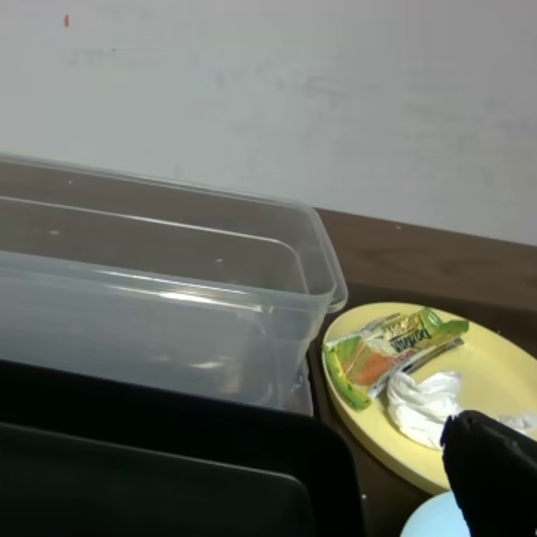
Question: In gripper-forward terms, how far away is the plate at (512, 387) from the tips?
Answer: About 0.223 m

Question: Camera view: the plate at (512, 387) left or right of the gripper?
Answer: Right

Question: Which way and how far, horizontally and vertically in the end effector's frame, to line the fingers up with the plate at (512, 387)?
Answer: Right 0.230 m and down 0.172 m

